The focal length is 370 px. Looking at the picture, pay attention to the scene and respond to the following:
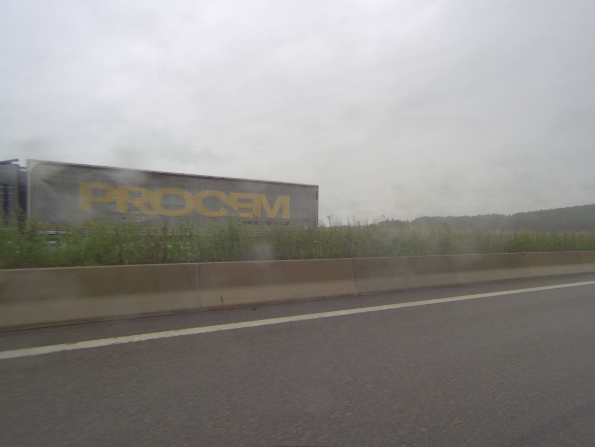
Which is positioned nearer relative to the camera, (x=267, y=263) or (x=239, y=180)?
(x=267, y=263)

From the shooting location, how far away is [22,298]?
5.38m

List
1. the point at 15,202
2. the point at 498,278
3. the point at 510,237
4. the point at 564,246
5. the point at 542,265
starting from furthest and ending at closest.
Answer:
the point at 15,202
the point at 564,246
the point at 510,237
the point at 542,265
the point at 498,278

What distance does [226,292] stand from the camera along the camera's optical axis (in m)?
6.86

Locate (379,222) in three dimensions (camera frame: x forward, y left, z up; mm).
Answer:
(10035, -2252, 37)

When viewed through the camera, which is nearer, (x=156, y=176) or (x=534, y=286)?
(x=534, y=286)

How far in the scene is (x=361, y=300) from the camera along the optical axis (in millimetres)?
7476

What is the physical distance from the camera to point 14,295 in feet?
17.6

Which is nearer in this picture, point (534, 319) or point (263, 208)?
point (534, 319)

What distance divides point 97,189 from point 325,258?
12183mm

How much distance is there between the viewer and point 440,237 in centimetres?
1126

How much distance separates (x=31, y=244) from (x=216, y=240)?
321 centimetres

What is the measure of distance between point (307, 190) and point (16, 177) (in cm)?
1326

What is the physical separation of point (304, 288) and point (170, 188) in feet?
38.9

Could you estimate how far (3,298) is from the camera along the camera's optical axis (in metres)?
5.32

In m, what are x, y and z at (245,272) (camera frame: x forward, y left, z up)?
(7.11, 1.00, -0.92)

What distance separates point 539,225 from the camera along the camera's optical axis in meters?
14.1

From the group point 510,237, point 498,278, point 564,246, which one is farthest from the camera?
point 564,246

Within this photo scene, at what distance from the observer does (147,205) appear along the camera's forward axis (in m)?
16.8

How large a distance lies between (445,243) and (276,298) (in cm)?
638

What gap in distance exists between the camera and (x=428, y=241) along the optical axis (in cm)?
1041

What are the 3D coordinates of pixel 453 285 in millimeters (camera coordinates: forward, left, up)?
(9564, -4094, -1567)

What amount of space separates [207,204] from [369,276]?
455 inches
